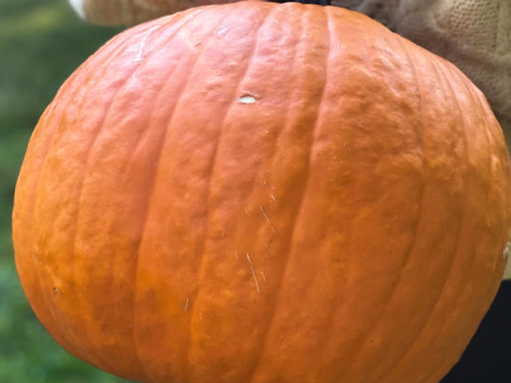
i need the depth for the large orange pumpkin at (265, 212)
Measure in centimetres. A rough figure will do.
Roughly 90cm.
